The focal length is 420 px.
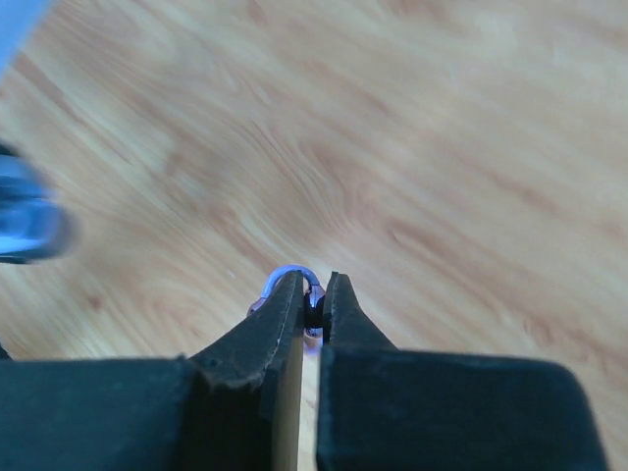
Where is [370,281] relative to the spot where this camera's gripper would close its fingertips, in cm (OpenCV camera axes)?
(4.9, 2.1, 20.6)

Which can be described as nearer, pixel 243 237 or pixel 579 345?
pixel 579 345

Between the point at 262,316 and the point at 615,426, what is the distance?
30.6cm

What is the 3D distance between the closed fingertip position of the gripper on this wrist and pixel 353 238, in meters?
0.221

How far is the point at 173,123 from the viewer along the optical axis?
0.457 m

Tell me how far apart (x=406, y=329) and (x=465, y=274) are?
64 mm

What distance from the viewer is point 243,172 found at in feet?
1.366

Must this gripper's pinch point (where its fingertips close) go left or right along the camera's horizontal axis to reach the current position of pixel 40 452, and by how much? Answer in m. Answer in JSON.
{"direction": "left", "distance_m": 0.018}

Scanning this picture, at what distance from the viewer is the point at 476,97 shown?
0.352 metres

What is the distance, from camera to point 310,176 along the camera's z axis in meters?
0.391

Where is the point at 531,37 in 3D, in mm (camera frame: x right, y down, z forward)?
(183, -167, 345)

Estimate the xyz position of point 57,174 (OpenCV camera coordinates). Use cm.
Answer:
(-30.1, -7.2, 50.1)

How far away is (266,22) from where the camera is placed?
0.439 metres

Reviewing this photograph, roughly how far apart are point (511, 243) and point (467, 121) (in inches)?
4.33

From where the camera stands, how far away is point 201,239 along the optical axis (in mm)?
419

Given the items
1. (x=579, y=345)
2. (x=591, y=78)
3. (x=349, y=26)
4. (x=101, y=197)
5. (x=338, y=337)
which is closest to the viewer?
(x=338, y=337)

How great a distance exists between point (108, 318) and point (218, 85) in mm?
267

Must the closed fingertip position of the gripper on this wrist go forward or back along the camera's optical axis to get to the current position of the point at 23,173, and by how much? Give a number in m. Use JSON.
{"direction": "forward", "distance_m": 0.048}

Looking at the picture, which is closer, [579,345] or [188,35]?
[579,345]

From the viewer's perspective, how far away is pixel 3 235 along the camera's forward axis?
0.204 meters

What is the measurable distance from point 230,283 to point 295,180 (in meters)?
0.115

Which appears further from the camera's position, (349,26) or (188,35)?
(188,35)

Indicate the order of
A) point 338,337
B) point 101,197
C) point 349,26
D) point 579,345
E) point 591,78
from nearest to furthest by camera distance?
point 338,337 → point 579,345 → point 591,78 → point 349,26 → point 101,197

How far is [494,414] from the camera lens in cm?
3.0

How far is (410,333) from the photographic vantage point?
0.337m

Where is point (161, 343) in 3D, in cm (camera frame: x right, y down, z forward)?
(-14.8, 10.5, 41.3)

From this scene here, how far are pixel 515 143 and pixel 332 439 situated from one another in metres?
0.357
